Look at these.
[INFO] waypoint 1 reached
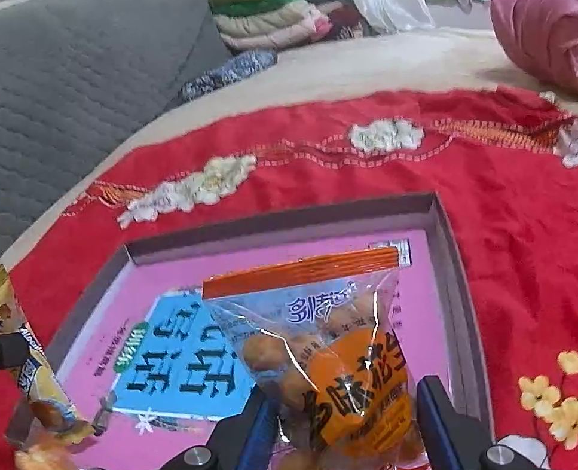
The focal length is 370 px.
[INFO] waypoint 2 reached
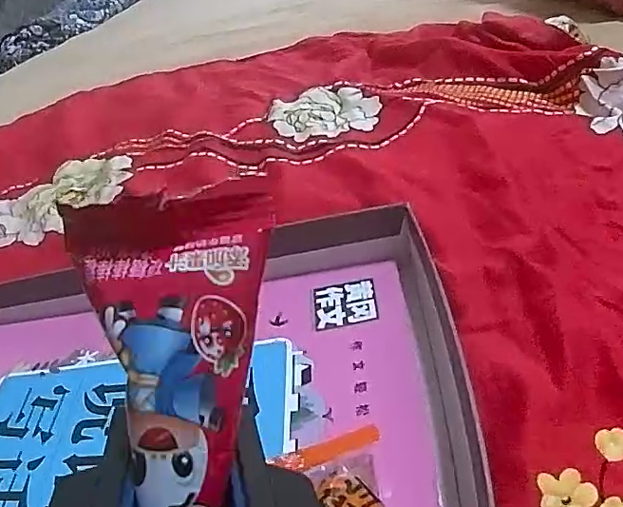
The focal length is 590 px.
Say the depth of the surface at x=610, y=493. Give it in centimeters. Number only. 17.5
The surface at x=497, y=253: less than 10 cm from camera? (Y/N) N
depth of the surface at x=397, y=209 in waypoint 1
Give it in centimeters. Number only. 27.2
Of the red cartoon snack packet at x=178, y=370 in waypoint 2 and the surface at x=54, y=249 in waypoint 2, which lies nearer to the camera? red cartoon snack packet at x=178, y=370 in waypoint 2
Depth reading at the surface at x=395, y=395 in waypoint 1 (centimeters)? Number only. 9.6
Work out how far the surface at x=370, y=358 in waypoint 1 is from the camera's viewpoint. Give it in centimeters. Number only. 9.6
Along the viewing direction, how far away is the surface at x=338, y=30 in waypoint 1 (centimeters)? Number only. 171.2
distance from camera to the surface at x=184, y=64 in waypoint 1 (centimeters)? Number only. 130.4
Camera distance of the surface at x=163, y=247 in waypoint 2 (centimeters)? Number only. 8.8
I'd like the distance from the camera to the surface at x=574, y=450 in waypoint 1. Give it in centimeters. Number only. 10.4
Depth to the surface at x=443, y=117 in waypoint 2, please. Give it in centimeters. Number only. 41.2
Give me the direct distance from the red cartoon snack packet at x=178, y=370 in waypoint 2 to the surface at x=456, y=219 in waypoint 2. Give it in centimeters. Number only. 26.1
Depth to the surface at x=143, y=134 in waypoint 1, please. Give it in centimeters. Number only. 89.4
